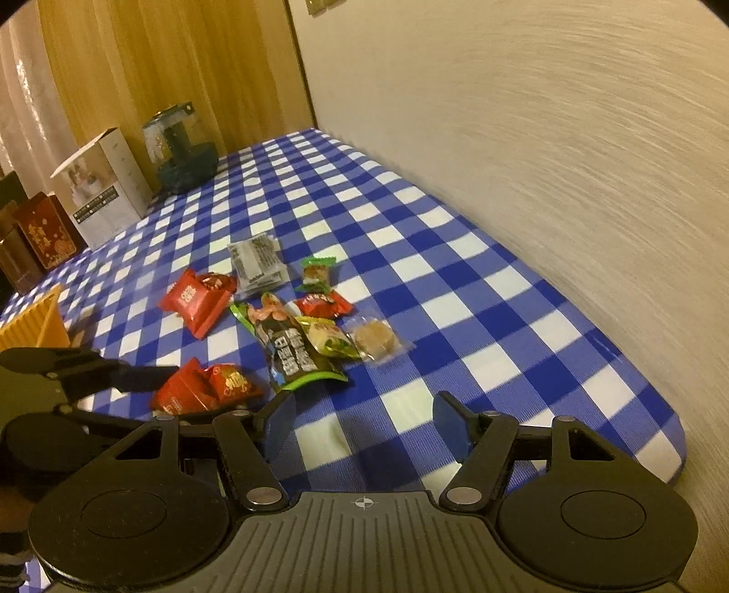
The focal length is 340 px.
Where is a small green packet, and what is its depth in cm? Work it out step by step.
Position in the image: (315, 277)
Opposite edges: (302, 271), (330, 276)
Size in the image = sqrt((330 - 302)^2 + (276 - 271)^2) = 28 px
Actual size ≈ 2.4 cm
Distance = focal length * actual size / size in the image = 340 * 2.4 / 28 = 29.1 cm
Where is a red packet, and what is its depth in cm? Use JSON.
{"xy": [198, 299], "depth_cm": 26.7}
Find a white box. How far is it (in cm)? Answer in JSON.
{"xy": [102, 188], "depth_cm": 44.1}
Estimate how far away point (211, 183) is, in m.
0.545
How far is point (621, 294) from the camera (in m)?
0.168
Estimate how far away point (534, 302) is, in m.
0.223
